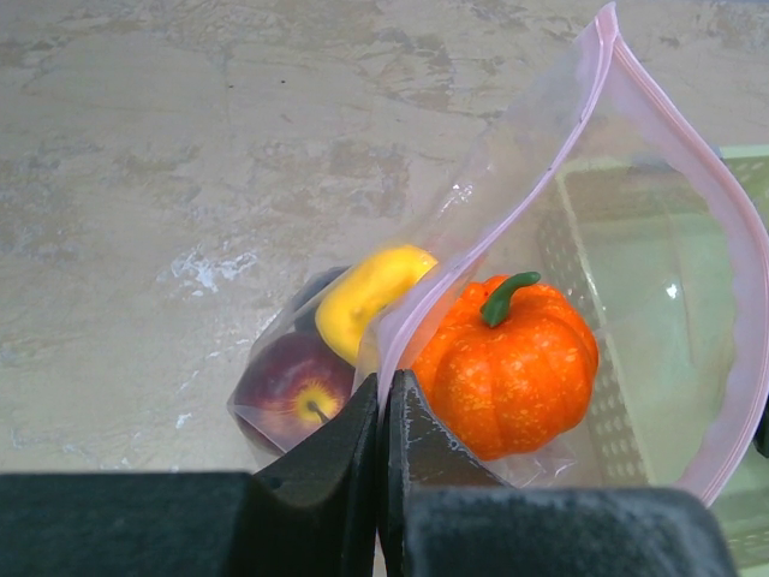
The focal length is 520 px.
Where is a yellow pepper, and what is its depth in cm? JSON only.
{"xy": [365, 295], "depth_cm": 24.7}
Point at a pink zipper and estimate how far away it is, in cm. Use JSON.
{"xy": [762, 253], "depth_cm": 15.3}
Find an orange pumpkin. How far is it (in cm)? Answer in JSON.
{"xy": [511, 362], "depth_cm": 18.4}
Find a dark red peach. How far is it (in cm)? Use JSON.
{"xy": [292, 384], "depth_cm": 27.3}
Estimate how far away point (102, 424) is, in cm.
36.3
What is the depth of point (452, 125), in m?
0.495
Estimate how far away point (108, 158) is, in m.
0.443
